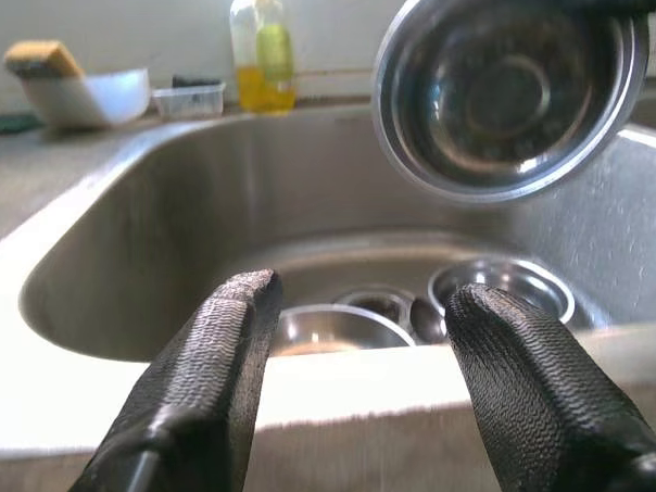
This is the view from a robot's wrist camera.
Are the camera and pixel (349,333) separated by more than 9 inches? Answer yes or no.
yes
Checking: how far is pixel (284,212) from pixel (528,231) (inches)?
~11.8 inches
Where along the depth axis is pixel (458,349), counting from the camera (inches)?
~3.9 inches
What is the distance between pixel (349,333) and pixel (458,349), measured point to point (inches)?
~13.9 inches
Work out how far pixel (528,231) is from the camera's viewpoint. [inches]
~20.3 inches
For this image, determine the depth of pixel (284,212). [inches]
~22.5 inches
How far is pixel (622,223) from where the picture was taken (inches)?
~15.4 inches
